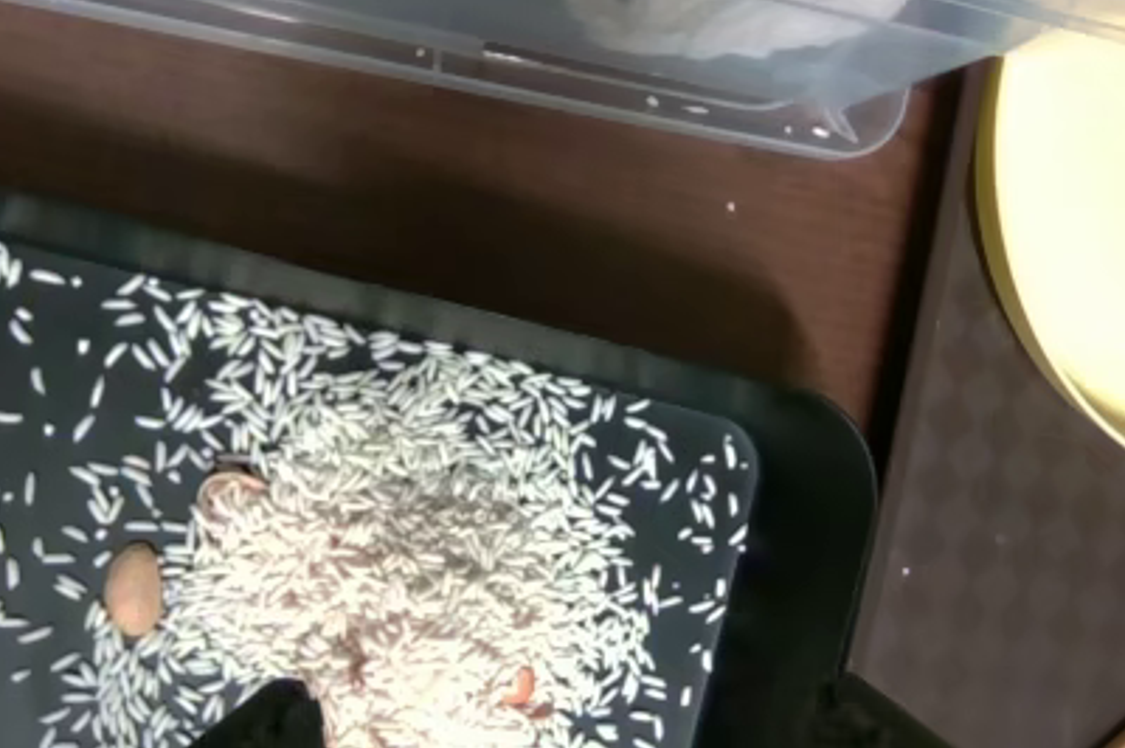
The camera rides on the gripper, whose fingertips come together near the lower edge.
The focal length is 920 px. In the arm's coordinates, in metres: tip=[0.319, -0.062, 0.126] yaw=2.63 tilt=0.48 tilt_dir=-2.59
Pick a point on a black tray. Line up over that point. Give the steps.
Black tray: pixel (786, 625)
Going straight down, the gripper lands at: (419, 518)
Offset right in the picture ≈ 0.093 m
Offset up in the picture ≈ -0.029 m
Picture right, in the arm's axes = (cos(yaw), sin(yaw)) = (cos(2.63), sin(2.63)) = (-0.872, 0.490)
Picture up, in the arm's axes = (-sin(yaw), cos(yaw)) = (-0.490, -0.872)
Move = offset right · picture right + offset up · picture up = 0.093 · (-0.872, 0.490) + (-0.029) · (-0.490, -0.872) = (-0.067, 0.071) m
New position = tip + move = (0.319, -0.062) + (-0.067, 0.071) = (0.252, 0.009) m
Distance to move = √((-0.067)² + 0.071²) = 0.098 m
Already lined up (within 0.02 m)? 0.098 ≥ 0.02, so no
